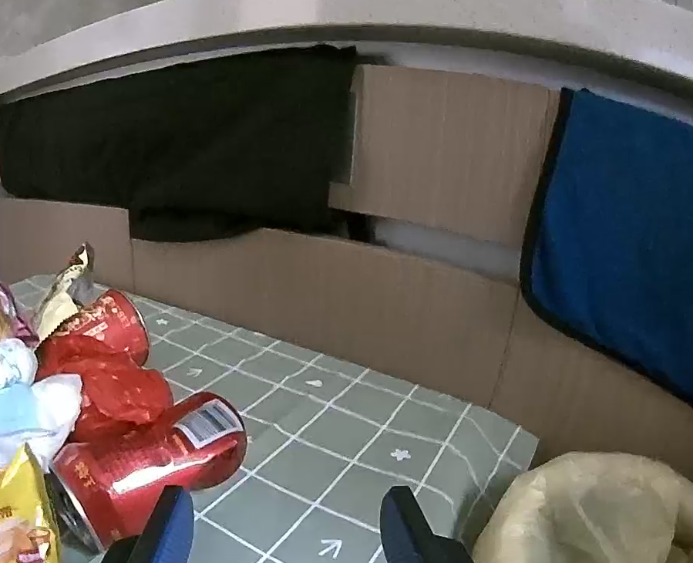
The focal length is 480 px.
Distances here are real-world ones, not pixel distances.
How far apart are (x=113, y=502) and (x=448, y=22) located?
359mm

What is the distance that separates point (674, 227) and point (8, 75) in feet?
2.73

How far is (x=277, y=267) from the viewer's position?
1.463 feet

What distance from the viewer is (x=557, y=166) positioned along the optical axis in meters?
0.31

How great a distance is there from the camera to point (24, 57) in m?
0.52

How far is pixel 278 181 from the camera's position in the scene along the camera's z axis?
1.333 ft

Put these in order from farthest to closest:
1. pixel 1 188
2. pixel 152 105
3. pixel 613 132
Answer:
1. pixel 1 188
2. pixel 152 105
3. pixel 613 132

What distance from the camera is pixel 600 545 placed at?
0.23 metres

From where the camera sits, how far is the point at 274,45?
1.325 ft

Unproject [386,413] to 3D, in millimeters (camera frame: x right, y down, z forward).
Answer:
(32, 101, 354)

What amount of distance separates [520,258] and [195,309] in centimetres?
34.6

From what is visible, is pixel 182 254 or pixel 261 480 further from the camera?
pixel 182 254

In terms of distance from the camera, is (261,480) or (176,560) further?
(261,480)

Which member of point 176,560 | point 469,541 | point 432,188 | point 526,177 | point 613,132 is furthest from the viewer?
point 432,188

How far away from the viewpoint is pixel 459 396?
0.39 m

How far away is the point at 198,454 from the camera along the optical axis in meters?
0.21

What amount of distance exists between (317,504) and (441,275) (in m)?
0.20

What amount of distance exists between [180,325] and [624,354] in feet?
1.35

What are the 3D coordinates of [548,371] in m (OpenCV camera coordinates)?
(0.164, 0.065, 0.351)

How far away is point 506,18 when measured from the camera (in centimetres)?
28.1

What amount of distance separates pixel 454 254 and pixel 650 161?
17.6 cm

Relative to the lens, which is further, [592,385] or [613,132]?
[592,385]

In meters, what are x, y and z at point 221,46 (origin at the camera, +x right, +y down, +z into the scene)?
(-0.112, -0.235, 0.412)
